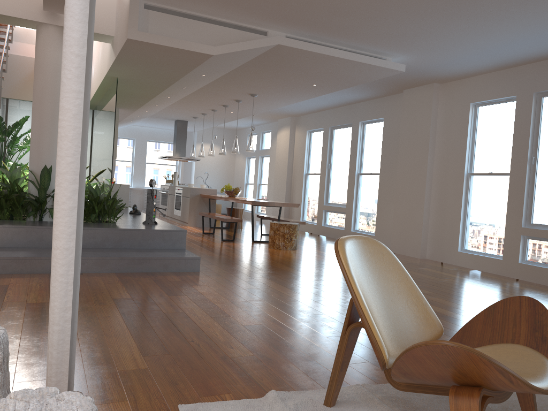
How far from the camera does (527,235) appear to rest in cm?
586

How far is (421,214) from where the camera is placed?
7.35m

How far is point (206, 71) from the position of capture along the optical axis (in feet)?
19.9

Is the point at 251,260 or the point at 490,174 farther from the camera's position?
the point at 490,174

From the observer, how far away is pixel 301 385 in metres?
2.23

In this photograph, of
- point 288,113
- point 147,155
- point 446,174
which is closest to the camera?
point 446,174

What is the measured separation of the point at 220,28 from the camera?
16.8 ft

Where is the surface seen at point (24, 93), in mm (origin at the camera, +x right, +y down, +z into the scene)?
(-4725, -2112, 8983)

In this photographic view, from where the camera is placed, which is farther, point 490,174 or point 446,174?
point 446,174

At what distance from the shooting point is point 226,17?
5.09m

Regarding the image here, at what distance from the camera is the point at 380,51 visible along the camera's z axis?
5.86 metres

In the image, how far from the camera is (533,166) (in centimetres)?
591

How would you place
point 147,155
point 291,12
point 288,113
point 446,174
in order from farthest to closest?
1. point 147,155
2. point 288,113
3. point 446,174
4. point 291,12

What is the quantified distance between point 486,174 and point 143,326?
209 inches

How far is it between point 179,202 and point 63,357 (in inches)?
363

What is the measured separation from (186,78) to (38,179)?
227 centimetres

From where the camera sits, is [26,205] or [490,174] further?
[490,174]

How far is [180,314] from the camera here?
327cm

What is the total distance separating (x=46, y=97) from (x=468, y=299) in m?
4.94

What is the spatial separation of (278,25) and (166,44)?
1258mm

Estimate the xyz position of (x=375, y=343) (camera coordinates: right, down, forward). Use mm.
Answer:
(340, 464, 1593)

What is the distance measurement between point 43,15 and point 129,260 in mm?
2938

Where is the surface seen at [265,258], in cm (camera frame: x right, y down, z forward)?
(-11, 70, 620)
